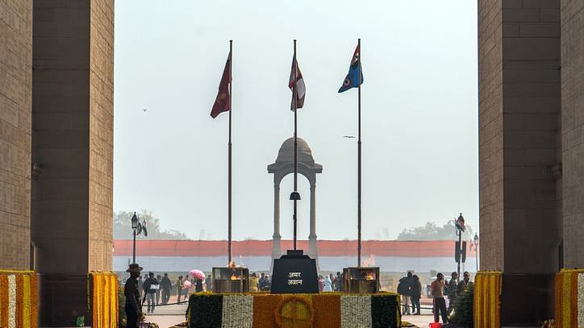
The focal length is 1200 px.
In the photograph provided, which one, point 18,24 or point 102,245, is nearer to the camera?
point 18,24

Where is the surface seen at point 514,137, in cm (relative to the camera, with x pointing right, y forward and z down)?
(485, 2612, -58)

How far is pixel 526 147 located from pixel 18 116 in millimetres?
11306

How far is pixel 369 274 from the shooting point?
19.2 meters

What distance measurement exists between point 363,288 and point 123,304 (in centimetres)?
831

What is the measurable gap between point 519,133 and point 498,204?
5.51 ft

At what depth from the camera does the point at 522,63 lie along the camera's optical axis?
2608 centimetres

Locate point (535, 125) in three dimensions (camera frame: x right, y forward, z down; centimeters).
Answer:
(530, 2609, -84)

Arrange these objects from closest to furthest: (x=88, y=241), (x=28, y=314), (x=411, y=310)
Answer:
(x=28, y=314) → (x=88, y=241) → (x=411, y=310)

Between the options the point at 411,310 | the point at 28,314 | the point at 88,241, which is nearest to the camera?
the point at 28,314

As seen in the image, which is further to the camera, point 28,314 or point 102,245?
point 102,245

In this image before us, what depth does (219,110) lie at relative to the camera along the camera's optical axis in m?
39.9

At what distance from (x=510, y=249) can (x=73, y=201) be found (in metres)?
9.49

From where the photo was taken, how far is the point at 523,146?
2611cm

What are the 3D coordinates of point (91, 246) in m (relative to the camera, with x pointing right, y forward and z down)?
(-4.38, 26.17, 1.80)

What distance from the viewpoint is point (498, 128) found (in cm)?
2656

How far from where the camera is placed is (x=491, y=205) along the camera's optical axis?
89.5 ft

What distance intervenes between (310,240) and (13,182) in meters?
57.0

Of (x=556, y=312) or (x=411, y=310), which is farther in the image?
(x=411, y=310)

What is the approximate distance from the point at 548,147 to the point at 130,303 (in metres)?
10.3

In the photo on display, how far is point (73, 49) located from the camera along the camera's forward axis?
26.0 m

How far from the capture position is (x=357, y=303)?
18.5m

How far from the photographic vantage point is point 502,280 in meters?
25.8
